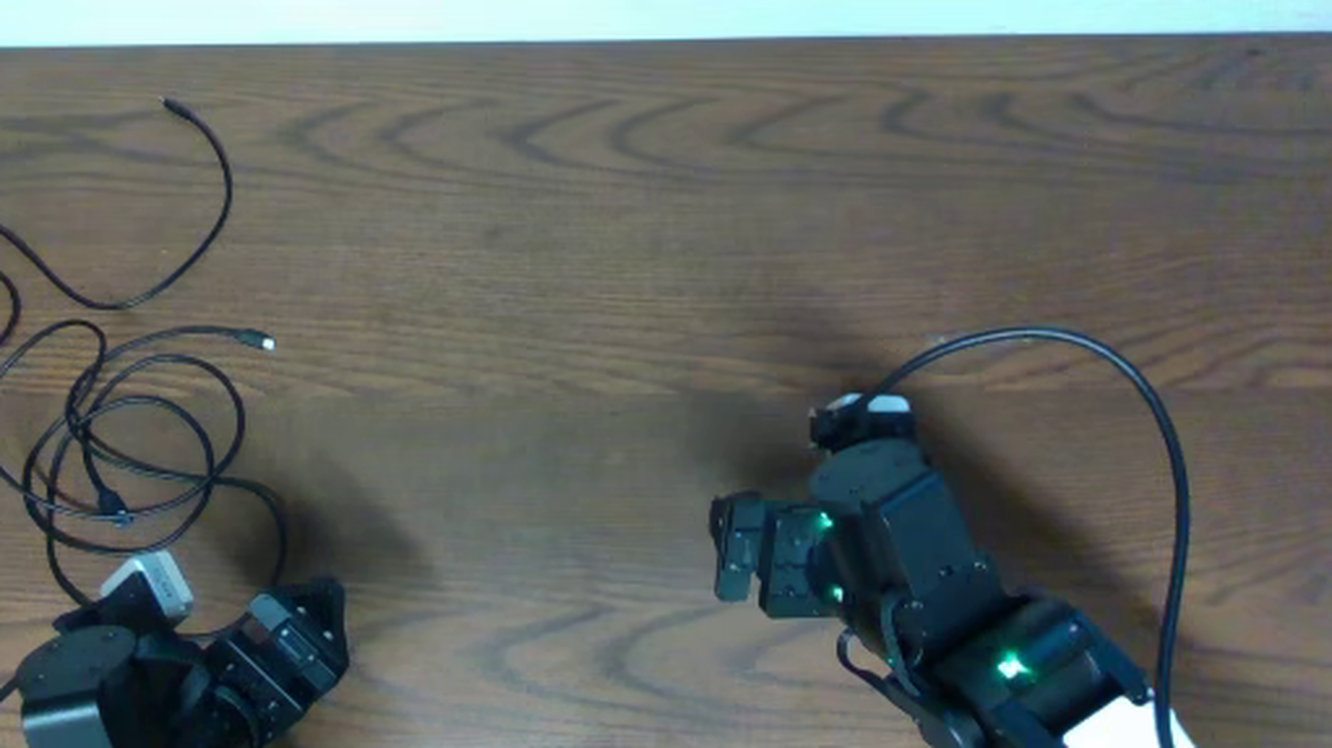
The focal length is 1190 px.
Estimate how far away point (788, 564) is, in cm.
68.7
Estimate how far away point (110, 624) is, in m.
0.594
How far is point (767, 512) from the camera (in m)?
0.697
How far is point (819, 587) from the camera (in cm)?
67.8
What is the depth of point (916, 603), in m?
0.562
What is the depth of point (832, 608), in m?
0.667
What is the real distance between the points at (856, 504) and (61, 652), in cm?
38.8
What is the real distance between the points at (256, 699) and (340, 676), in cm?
4.8
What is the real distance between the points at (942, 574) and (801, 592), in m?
0.139
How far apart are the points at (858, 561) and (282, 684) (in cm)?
31.8
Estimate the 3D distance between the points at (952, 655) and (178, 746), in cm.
38.9
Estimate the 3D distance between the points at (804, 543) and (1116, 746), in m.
0.218
